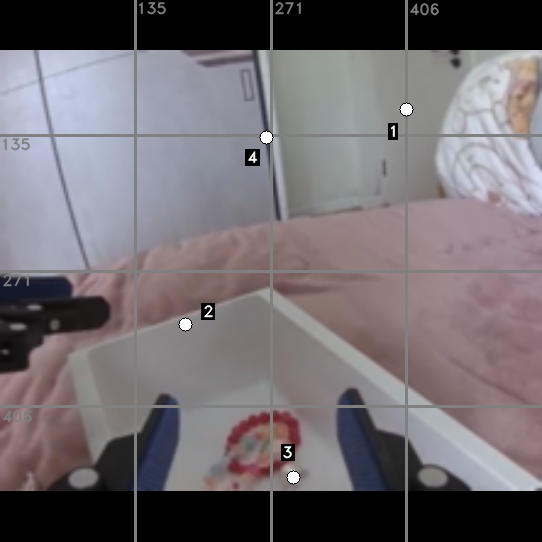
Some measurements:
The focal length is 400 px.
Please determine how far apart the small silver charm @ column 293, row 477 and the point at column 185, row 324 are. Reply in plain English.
151 millimeters
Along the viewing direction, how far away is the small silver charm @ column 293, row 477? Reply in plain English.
It's roughly 273 millimeters from the lens.
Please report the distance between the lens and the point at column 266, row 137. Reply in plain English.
1724 millimeters, roughly.
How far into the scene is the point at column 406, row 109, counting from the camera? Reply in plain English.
About 2099 millimeters from the camera.
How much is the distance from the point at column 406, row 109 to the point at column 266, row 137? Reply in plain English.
Approximately 959 millimeters.
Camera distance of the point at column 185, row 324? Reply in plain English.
About 323 millimeters.
